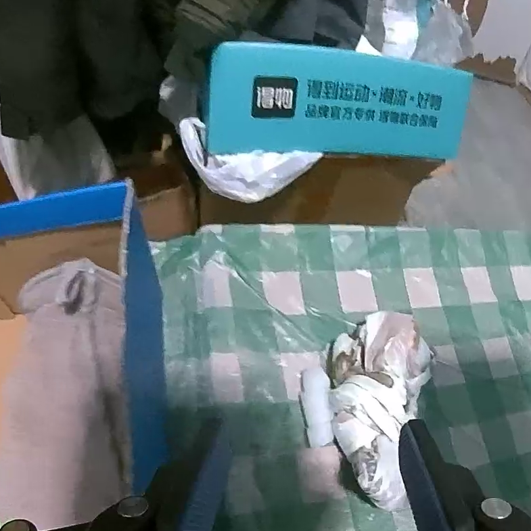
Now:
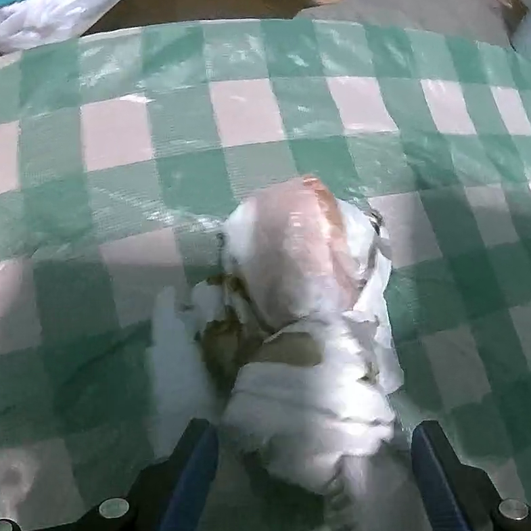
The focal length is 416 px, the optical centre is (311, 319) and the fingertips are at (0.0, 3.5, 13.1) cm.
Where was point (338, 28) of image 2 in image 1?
[466, 234]
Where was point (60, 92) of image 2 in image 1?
[322, 259]
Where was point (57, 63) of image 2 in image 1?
[318, 240]
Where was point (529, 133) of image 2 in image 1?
out of view
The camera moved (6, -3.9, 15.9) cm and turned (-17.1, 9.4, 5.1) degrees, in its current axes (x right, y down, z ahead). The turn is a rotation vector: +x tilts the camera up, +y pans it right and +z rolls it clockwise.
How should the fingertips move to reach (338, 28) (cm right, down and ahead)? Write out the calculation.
In image 1: (466, 234)
Lens distortion: too large to triangulate
Depth ≈ 18.5 cm
Right of the camera ≈ 1.4 cm
Down from the camera ≈ -15.9 cm
Offset = (right, down, depth) − fingertips = (1.4, -15.9, 18.5) − (0.0, 3.5, 13.1) = (1.4, -19.4, 5.4) cm
Would closing now pinch that exact spot? no
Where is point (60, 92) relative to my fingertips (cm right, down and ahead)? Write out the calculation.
In image 1: (322, 259)
Lens distortion: too large to triangulate
Depth ≈ 13.9 cm
Right of the camera ≈ -11.2 cm
Down from the camera ≈ -10.1 cm
Offset = (right, down, depth) − fingertips = (-11.2, -10.1, 13.9) − (0.0, 3.5, 13.1) = (-11.2, -13.6, 0.8) cm
Would closing now pinch that exact spot? no
